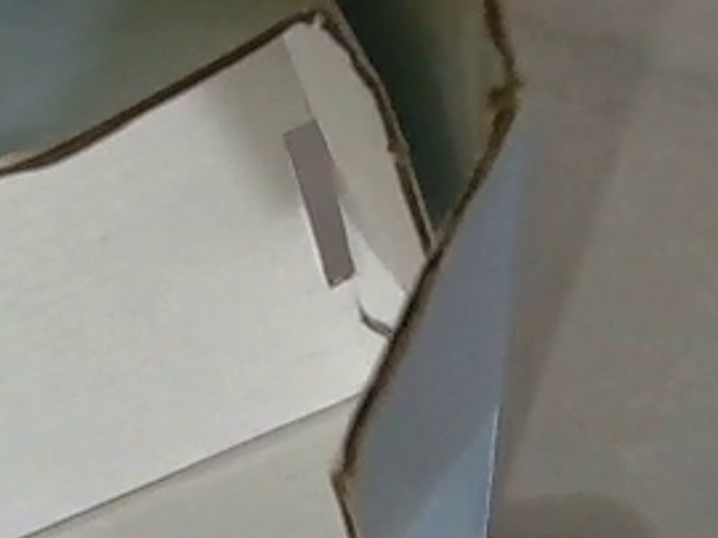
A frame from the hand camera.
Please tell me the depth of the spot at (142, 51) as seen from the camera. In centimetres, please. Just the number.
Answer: 6.4
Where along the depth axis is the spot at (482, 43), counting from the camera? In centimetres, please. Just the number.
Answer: 6.6
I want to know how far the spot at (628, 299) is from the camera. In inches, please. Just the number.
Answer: 7.8
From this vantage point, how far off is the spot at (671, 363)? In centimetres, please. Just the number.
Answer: 19.1
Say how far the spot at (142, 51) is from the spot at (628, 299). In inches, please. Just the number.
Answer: 5.9
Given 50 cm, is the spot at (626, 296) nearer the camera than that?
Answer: Yes.
